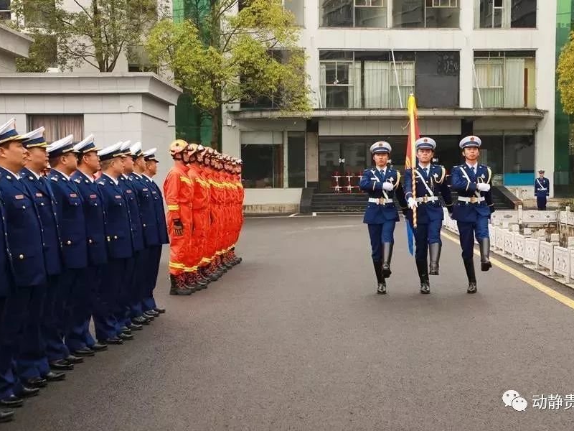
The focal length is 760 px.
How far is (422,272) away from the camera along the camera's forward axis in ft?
34.0

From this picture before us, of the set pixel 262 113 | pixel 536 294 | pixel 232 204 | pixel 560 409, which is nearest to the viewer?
pixel 560 409

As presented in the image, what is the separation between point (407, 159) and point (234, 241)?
504 centimetres

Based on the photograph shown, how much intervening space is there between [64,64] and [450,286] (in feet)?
82.2

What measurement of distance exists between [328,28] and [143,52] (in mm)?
9079

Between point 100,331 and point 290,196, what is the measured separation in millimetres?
31464

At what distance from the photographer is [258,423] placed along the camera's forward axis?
16.0ft

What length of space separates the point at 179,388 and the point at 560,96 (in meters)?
36.8

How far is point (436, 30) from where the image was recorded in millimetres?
38094

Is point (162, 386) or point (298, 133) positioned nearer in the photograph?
point (162, 386)

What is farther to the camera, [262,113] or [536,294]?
[262,113]

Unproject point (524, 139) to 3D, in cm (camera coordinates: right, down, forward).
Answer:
(1225, -390, 3924)

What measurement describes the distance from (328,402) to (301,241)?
47.0 feet

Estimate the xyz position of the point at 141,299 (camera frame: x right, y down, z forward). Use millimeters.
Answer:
(-1643, 954, 8655)

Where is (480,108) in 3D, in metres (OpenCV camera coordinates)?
(9.51, -5.27, 37.48)

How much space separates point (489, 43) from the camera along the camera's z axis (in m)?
38.0

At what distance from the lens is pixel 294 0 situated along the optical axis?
38.0 meters

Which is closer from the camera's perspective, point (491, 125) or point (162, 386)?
point (162, 386)

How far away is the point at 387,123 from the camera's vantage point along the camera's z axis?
127 ft

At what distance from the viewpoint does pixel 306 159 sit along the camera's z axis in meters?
39.4

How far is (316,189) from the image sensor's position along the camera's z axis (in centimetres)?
3921

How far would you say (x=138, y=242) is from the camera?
824cm

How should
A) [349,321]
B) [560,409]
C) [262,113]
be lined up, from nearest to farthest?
[560,409]
[349,321]
[262,113]
